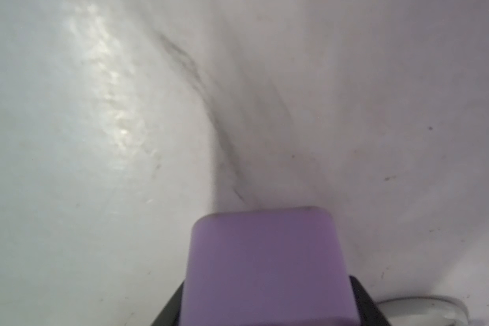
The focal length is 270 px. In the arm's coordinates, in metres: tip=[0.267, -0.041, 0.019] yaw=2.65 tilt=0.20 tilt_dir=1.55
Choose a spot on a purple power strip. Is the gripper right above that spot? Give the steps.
Purple power strip: at (264, 260)
Spot straight below the gripper: (273, 290)
Gap right in the picture: about -0.003 m
Gap up in the picture: about 0.028 m
Picture right, in the arm's axes = (cos(yaw), sin(yaw)) = (cos(2.65), sin(2.65)) = (-0.882, 0.472)
Picture up, in the arm's axes = (-sin(yaw), cos(yaw)) = (-0.472, -0.882)
Move = gap right * picture right + gap up * picture up = -0.003 * (-0.882, 0.472) + 0.028 * (-0.472, -0.882) = (-0.011, -0.026) m
New position = tip + move = (0.267, -0.041) + (-0.011, -0.026) = (0.256, -0.067) m
Distance to move = sqrt((-0.011)^2 + (-0.026)^2) = 0.028 m
Lined up (within 0.02 m)? 0.028 >= 0.02, so no
